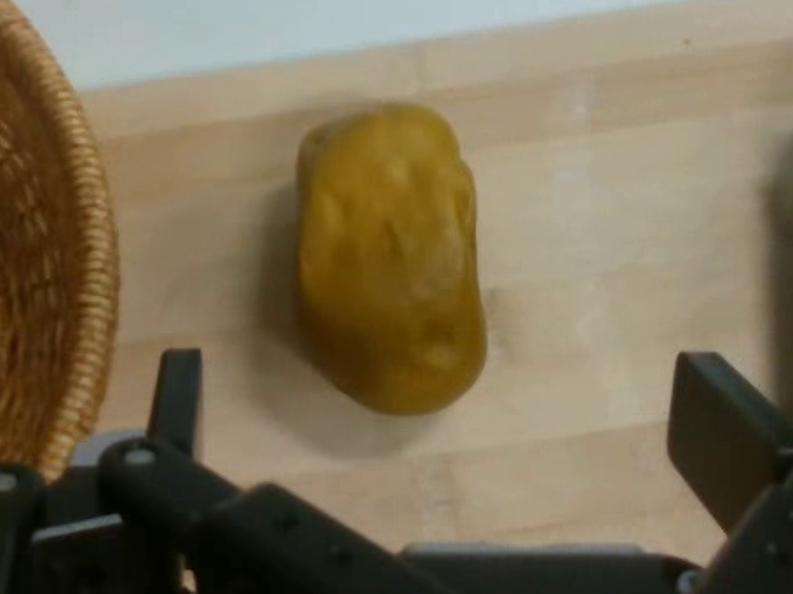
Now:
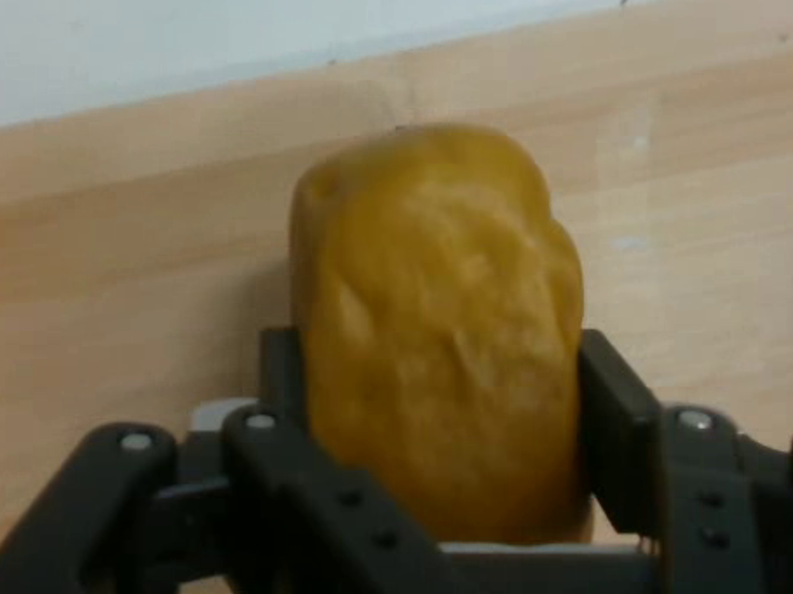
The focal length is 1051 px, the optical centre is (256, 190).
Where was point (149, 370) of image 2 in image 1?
[224, 249]
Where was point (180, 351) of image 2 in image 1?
[247, 237]
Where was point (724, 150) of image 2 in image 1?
[641, 116]
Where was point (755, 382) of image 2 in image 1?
[655, 272]
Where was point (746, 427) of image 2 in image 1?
[647, 302]
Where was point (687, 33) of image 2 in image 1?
[618, 36]
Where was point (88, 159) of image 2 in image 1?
[186, 107]
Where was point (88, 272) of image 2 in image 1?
[184, 183]
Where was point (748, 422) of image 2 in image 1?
[649, 299]
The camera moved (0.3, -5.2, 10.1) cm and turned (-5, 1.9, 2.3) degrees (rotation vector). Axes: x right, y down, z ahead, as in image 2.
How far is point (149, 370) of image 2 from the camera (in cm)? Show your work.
Match in image 1: (224, 249)
Lens distortion: small
Corrected for the turn = (224, 249) rotated by (5, -1.9, -2.3) degrees = (190, 159)
Parallax in y = 159 - 370 = -211 px
Pixels from centre = 159 - 190 = -31 px
Depth = (focal length · move down - pixels from centre · move ahead) / parallax = (1051 · (-5.2) - (-31) · 10.1) / (-211) = (-5465.2 - (-313.1)) / (-211) = -5152.1 / (-211) = 24.4 cm
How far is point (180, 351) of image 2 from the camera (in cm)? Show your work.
Match in image 1: (247, 237)
Lens distortion: small
Corrected for the turn = (247, 237) rotated by (5, -1.9, -2.3) degrees = (212, 146)
Parallax in y = 146 - 351 = -205 px
Pixels from centre = 146 - 190 = -44 px
Depth = (focal length · move down - pixels from centre · move ahead) / parallax = (1051 · (-5.2) - (-44) · 10.1) / (-205) = (-5465.2 - (-444.4)) / (-205) = -5020.8 / (-205) = 24.5 cm
